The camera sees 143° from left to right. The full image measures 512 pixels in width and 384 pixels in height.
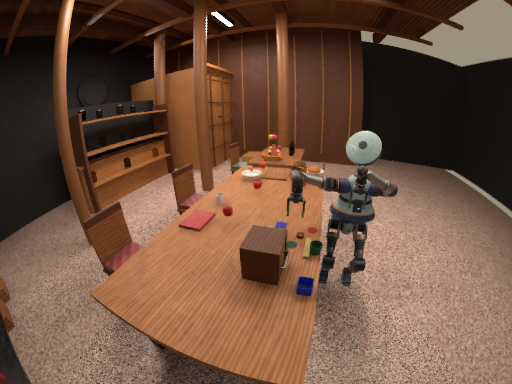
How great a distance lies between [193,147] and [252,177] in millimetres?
3569

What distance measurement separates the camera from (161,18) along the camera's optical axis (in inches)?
143.48

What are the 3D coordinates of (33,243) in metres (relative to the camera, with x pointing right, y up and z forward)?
(-4.171, -0.965, 2.089)

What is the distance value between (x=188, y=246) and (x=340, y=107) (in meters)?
5.907

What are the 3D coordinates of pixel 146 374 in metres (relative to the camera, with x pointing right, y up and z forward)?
(-0.826, -1.377, 0.941)

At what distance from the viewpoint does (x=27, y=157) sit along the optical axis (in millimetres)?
2530

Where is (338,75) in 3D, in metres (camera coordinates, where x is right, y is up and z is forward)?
(2.468, 3.485, 5.090)

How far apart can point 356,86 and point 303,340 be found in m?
6.424

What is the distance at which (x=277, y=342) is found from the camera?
0.682 m

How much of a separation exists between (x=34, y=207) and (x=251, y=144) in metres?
6.807

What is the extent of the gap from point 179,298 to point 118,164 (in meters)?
4.135

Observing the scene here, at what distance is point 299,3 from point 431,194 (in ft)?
18.864

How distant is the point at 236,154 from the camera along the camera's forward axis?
4.234 m

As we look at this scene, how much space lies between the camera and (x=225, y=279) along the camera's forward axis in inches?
40.79

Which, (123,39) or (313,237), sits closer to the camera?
(313,237)

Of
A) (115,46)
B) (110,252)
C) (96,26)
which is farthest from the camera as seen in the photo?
(115,46)

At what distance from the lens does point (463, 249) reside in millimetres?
1895

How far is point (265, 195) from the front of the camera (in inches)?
81.47

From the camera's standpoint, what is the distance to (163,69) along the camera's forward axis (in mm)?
4566

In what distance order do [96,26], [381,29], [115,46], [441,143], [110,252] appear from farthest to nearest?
[441,143], [115,46], [381,29], [96,26], [110,252]

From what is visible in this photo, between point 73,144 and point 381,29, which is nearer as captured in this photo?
point 73,144

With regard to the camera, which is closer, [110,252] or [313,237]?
[313,237]

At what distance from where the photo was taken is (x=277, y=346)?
2.176ft
